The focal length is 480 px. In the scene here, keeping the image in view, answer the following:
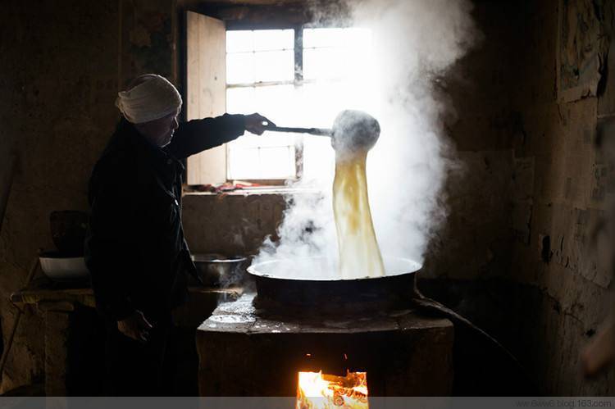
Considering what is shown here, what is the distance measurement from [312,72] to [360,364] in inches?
131

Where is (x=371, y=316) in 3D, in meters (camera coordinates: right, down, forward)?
(0.39, 0.69, 2.97)

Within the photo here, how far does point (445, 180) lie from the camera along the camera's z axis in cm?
449

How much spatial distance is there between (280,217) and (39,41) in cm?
295

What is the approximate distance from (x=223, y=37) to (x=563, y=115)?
344 centimetres

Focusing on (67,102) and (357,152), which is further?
(67,102)

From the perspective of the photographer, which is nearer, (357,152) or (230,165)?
(357,152)

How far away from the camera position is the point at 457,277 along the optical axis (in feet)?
14.8

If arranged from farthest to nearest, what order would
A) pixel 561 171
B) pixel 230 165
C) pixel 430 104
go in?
1. pixel 230 165
2. pixel 430 104
3. pixel 561 171

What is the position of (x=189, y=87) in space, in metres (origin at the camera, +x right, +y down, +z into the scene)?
(-1.16, -1.15, 4.72)

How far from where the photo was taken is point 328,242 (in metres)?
4.51

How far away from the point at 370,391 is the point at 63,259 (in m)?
2.91

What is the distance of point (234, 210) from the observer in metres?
4.75

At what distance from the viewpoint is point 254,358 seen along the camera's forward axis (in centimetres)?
277

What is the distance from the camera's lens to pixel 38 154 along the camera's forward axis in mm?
4816

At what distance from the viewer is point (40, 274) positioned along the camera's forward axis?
486cm

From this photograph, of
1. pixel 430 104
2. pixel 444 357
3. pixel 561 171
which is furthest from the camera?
pixel 430 104

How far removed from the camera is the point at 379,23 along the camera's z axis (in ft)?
15.3

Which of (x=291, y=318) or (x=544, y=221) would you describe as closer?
(x=291, y=318)

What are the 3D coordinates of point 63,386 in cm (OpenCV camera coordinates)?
(-210, 157, 416)

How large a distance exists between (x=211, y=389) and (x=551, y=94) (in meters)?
3.12

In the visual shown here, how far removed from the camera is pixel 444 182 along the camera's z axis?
449cm

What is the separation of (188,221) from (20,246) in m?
1.74
